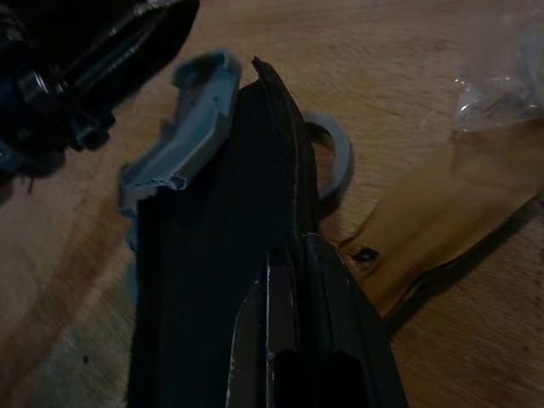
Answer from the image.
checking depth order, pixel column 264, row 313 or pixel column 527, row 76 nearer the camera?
Pixel column 264, row 313.
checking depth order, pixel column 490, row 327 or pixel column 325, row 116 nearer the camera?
Pixel column 490, row 327.
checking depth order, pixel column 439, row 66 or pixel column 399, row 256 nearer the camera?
Pixel column 399, row 256.
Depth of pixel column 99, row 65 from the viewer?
0.168m.
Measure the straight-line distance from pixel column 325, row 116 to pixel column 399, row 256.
0.105m.
